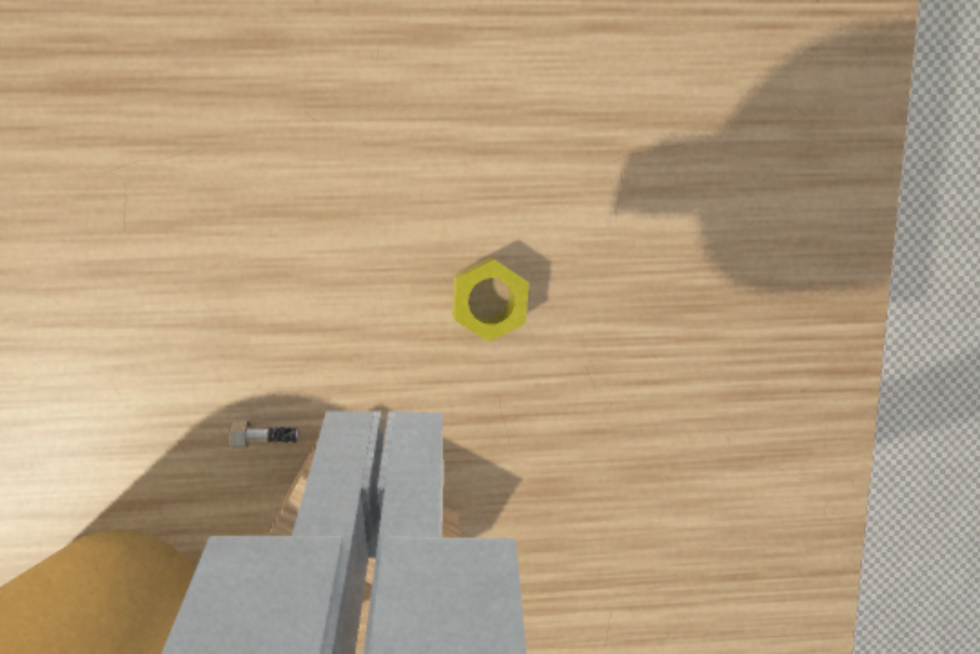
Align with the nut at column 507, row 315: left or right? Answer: right
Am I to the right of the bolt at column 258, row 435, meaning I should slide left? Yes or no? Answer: yes
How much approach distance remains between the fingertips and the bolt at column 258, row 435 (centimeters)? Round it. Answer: approx. 8 centimeters
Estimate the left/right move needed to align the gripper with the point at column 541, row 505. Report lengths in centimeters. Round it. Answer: 5 centimeters to the right
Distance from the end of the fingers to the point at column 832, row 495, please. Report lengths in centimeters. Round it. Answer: approx. 22 centimeters
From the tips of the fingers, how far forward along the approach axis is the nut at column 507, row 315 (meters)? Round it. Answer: approx. 0.10 meters
